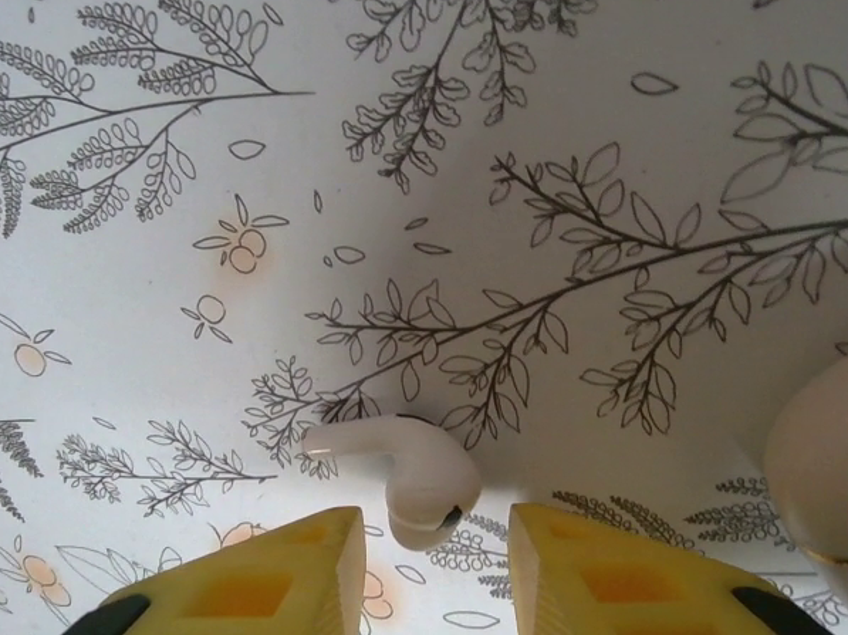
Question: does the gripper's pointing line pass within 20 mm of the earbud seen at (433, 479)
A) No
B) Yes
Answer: B)

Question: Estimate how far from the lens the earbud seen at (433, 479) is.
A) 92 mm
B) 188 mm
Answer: A)

